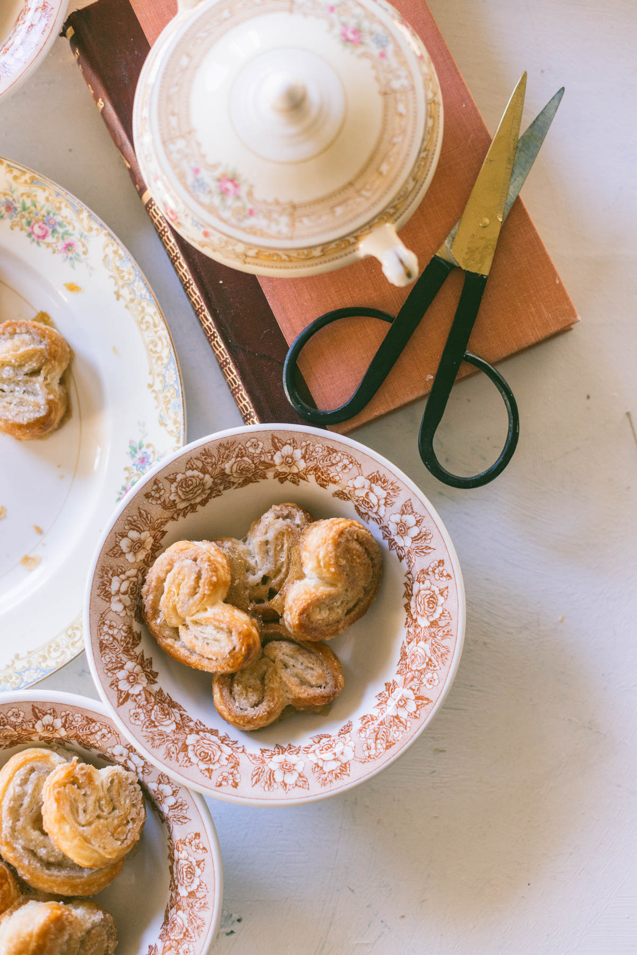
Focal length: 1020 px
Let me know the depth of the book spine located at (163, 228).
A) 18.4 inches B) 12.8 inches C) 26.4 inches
A
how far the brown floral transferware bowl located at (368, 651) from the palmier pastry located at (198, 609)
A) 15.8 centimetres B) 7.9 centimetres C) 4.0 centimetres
B
